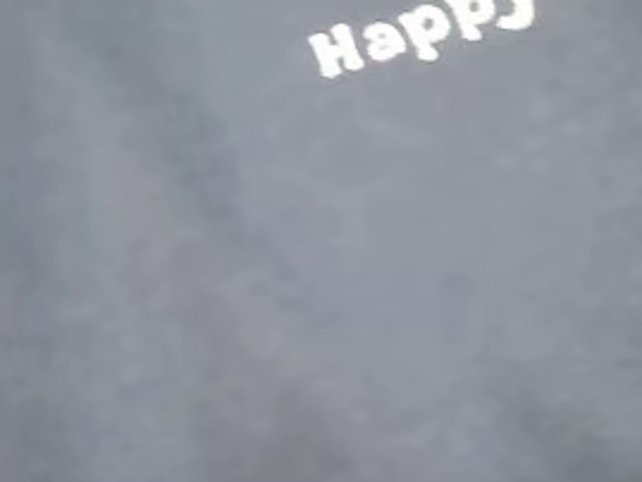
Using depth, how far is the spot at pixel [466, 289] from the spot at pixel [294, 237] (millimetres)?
About 29 millimetres
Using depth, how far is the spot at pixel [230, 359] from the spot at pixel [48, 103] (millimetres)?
About 60 millimetres
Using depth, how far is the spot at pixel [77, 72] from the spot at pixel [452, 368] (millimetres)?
About 86 millimetres
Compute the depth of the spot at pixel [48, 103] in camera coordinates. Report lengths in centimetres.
About 14.9 centimetres
